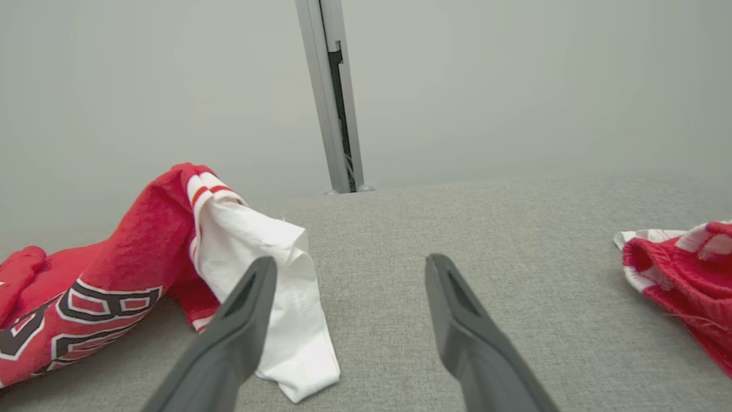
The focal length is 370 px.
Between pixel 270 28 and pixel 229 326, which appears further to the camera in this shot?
pixel 270 28

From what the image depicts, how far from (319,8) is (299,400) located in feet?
1.99

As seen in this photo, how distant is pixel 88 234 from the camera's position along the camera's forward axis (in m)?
0.43

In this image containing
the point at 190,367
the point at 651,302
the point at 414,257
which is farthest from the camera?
the point at 414,257

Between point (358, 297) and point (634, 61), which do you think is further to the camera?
point (634, 61)

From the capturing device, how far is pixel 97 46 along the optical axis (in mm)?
628

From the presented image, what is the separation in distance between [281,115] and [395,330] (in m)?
0.54

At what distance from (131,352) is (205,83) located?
0.54m

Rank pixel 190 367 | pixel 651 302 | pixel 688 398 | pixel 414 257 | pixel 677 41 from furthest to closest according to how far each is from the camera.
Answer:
pixel 677 41 → pixel 414 257 → pixel 651 302 → pixel 688 398 → pixel 190 367

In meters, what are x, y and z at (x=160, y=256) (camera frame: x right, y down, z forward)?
(-0.117, 0.028, 0.204)

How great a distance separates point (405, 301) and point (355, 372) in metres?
0.07

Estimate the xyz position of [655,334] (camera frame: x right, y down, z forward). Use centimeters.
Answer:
(16.6, 7.3, 21.2)

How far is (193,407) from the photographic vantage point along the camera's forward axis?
60mm

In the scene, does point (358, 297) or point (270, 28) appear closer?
point (358, 297)

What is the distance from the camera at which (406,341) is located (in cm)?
22.2

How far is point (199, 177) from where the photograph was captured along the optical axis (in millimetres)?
197

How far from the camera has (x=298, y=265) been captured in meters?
0.20

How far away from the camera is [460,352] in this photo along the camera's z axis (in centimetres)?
8.1

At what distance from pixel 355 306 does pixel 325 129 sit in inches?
19.78

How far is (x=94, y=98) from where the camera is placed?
66.8cm

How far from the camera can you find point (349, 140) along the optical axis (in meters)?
0.72

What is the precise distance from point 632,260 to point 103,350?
0.36 metres

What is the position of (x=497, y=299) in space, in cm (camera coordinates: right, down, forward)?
(8.7, 6.2, 24.7)
